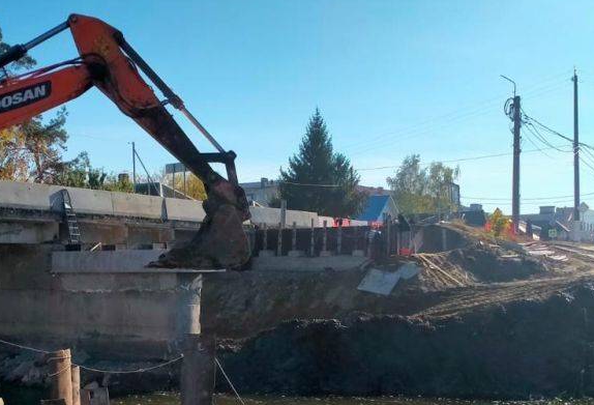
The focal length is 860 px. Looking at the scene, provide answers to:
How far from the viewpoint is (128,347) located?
26.4 meters

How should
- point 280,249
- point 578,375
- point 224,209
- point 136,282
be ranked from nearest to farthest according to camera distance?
point 224,209 < point 578,375 < point 136,282 < point 280,249

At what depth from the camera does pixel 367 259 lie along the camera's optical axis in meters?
29.9

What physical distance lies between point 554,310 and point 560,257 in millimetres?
12234

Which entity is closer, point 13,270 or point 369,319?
point 369,319

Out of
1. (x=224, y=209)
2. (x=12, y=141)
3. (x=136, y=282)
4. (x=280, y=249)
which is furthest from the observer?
(x=12, y=141)

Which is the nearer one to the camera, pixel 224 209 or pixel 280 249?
pixel 224 209

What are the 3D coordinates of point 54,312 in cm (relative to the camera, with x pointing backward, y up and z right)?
(-2819, -364, -806)

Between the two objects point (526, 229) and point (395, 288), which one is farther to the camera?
point (526, 229)

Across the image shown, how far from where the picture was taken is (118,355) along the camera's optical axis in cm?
2630

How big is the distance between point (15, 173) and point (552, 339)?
3254 cm

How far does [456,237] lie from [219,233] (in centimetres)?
2705

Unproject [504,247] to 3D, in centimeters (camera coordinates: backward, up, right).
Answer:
(-3494, -181, 832)

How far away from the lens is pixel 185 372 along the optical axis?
31.2ft

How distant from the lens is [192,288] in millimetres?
23610

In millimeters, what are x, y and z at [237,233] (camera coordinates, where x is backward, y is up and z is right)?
(-10603, -384, -734)

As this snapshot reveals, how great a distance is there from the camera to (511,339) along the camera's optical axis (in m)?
23.2

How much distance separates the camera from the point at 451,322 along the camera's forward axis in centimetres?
2403

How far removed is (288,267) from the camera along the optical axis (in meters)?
31.6

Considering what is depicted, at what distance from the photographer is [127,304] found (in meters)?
26.6

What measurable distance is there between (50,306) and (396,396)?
41.3 ft

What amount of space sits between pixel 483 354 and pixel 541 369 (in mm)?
1511

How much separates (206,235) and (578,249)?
3654 cm
